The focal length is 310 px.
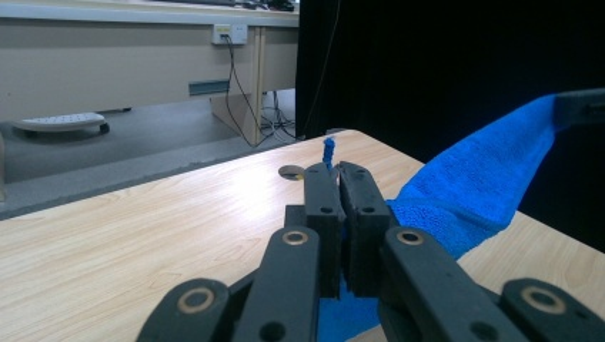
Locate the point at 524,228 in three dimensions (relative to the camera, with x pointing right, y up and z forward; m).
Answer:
(0.337, -0.088, 0.468)

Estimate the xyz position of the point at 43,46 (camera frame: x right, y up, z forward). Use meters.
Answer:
(-0.899, 0.433, 1.064)

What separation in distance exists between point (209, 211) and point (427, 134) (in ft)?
3.83

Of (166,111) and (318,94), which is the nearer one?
(318,94)

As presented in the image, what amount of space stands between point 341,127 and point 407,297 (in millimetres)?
1721

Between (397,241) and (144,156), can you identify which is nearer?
(397,241)

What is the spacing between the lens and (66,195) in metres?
1.27

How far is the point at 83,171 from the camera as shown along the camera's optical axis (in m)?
1.42

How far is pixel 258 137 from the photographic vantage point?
1.86 m

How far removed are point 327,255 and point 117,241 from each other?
1.169 feet

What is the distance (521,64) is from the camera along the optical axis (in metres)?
1.01

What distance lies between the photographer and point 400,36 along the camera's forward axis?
134.0 cm

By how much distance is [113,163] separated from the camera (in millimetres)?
1508

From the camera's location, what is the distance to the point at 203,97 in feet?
5.01

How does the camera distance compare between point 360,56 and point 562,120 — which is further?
point 360,56

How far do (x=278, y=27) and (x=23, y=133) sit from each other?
146.4cm

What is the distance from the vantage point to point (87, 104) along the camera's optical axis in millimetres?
1236
